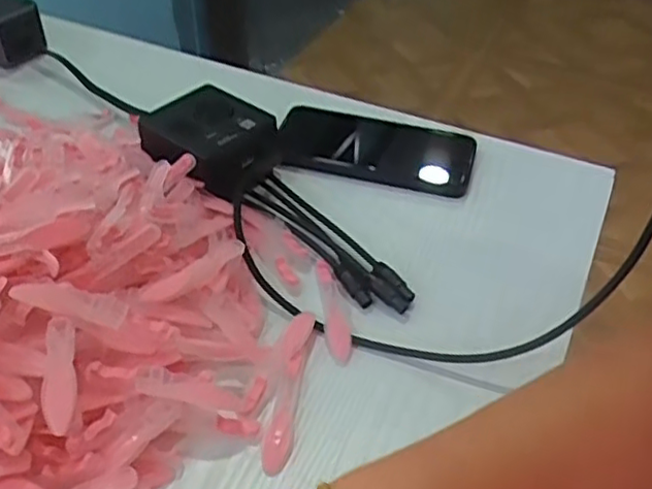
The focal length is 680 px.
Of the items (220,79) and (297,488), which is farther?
(220,79)

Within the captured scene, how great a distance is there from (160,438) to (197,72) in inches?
16.14

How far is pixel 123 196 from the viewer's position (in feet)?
1.364

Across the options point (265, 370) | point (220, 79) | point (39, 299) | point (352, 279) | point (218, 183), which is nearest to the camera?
point (39, 299)

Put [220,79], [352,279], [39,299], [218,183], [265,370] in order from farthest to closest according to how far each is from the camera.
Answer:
[220,79], [218,183], [352,279], [265,370], [39,299]

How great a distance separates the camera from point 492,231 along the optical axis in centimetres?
47.8

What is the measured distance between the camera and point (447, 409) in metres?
0.379

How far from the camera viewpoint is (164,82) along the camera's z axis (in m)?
0.653

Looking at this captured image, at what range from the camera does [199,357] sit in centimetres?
36.9

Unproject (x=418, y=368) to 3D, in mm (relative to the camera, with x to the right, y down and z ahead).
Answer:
(54, 72, 395)

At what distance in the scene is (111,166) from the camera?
449mm

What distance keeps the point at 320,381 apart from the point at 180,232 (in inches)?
5.07

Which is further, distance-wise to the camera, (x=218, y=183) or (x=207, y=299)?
(x=218, y=183)

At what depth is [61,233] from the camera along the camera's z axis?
1.235ft

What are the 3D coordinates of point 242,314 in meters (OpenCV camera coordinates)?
(-0.049, 0.041, 0.399)

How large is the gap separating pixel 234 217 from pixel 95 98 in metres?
0.220

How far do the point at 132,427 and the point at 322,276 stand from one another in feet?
0.509

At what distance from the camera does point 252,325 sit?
398mm

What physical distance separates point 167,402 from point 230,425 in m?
0.035

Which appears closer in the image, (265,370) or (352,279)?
(265,370)

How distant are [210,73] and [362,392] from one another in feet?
1.283

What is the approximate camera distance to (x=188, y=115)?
494 millimetres

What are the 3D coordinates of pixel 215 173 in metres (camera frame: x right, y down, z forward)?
(-0.077, -0.049, 0.473)
